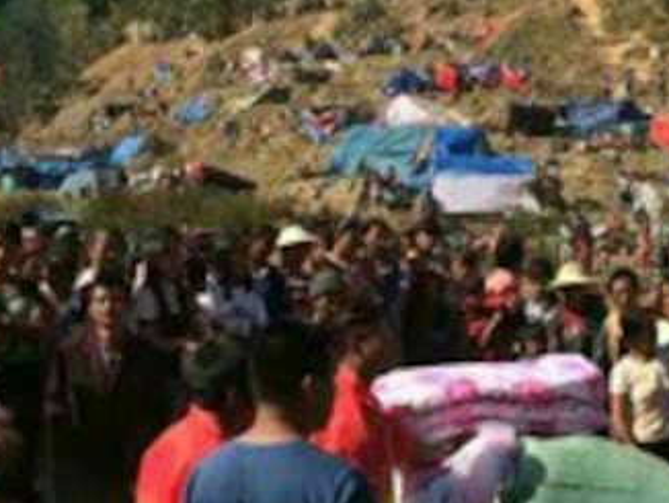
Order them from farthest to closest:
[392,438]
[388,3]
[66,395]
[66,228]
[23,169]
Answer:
1. [388,3]
2. [23,169]
3. [66,228]
4. [66,395]
5. [392,438]

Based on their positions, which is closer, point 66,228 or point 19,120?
point 66,228

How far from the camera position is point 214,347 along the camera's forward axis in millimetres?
3909

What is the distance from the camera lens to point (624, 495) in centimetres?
451

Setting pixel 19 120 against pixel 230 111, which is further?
pixel 19 120

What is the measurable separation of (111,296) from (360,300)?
121cm

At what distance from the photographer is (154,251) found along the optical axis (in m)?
7.87

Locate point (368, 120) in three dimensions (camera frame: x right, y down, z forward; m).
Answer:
(0.79, -3.00, 38.29)

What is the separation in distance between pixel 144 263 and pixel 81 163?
112 ft

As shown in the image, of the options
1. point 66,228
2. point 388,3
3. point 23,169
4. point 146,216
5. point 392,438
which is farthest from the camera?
point 388,3

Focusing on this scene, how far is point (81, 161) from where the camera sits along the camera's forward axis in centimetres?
4163

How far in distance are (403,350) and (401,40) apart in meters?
37.8

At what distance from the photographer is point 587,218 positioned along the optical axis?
88.4ft

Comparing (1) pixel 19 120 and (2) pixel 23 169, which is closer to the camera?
(2) pixel 23 169

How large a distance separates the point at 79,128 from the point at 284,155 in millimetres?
12233

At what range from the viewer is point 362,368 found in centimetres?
444

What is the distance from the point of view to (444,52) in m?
43.2

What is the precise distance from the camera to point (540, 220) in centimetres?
2627

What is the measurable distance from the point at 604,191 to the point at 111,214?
9.03 meters

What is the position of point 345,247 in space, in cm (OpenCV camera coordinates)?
(6, -2, 929)

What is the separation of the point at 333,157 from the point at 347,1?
1855 centimetres

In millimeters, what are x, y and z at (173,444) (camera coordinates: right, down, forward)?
(-376, 451, 3859)

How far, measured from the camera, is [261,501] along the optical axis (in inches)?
122
